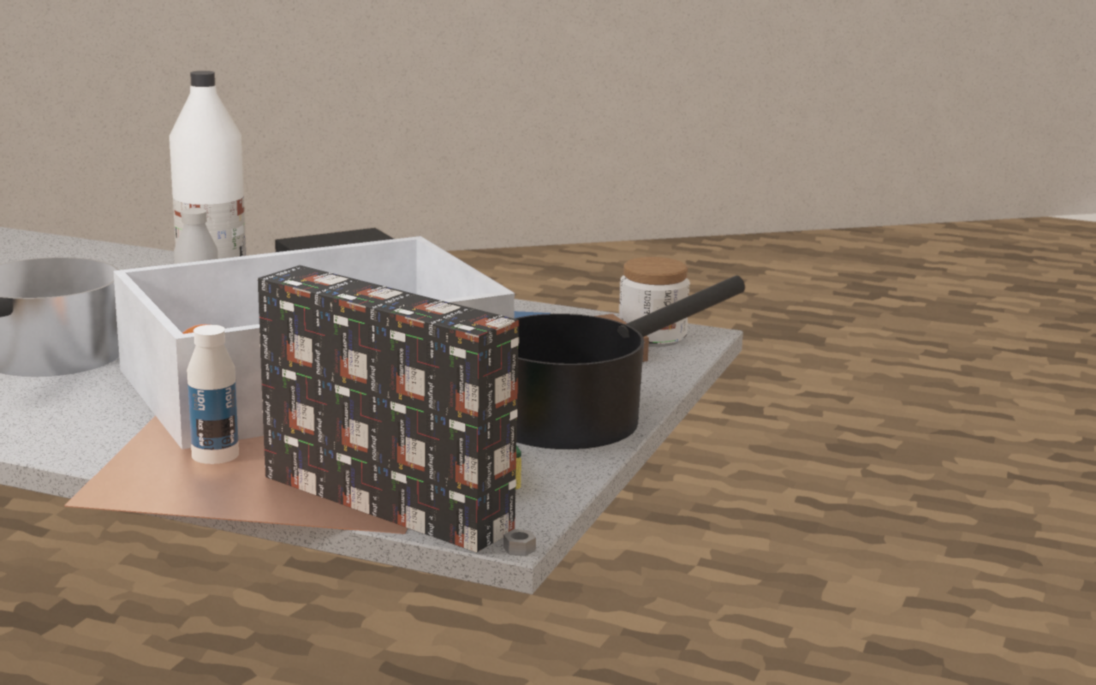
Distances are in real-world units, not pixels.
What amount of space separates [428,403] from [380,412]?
0.061 m

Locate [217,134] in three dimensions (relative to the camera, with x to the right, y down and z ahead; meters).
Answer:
(-0.407, -0.256, 1.955)

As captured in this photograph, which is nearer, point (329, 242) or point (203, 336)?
point (203, 336)

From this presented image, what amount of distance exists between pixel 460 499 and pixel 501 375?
0.120 meters

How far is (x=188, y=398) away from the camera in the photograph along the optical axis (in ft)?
5.232

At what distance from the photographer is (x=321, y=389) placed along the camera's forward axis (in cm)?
149.1

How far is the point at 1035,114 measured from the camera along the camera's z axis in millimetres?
5598

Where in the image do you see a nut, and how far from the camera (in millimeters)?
(519, 542), 1420 millimeters

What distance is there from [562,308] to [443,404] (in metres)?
0.724

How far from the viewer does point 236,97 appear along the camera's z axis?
4.796 metres

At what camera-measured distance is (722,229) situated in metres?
5.397

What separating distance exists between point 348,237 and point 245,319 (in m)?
0.235

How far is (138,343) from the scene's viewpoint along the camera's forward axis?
174.8 cm

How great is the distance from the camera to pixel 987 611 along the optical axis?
2.925 metres

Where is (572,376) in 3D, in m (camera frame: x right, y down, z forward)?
(0.025, 0.035, 1.629)

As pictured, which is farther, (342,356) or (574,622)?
(574,622)

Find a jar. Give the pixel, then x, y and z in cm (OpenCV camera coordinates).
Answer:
(654, 293), at (13.0, -6.0, 194.5)

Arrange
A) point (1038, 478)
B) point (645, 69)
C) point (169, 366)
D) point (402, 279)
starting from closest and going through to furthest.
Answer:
point (169, 366) → point (402, 279) → point (1038, 478) → point (645, 69)

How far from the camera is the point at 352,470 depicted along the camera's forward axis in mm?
1494
